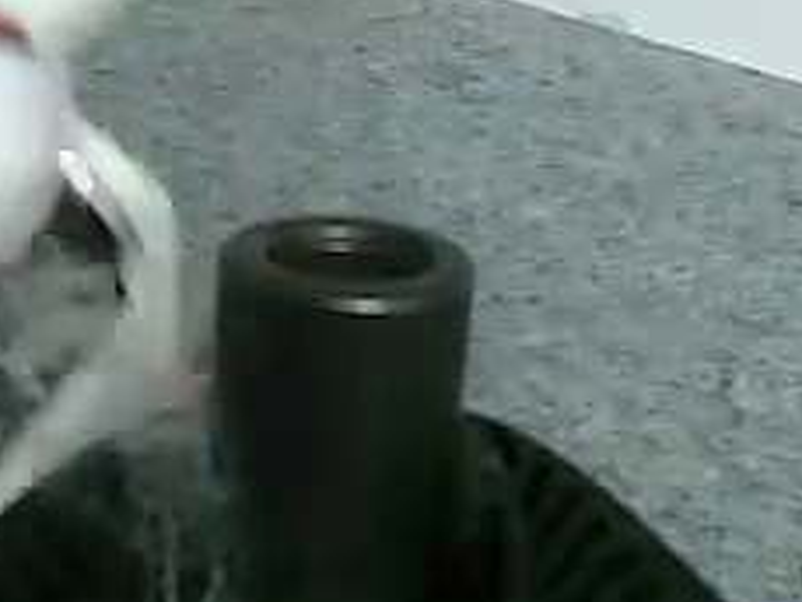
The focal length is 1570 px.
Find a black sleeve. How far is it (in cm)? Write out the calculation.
Pixel: (337, 432)
Endpoints: (212, 475), (460, 488)
Size in pixels = sqrt((460 - 212)^2 + (488 - 475)^2) = 248 px
True size ≈ 2.0 cm
Depth = focal length * true size / size in pixels = 1570 * 2.0 / 248 = 12.7 cm
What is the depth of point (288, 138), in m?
0.424
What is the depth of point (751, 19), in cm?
48.1
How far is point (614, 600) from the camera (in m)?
0.109
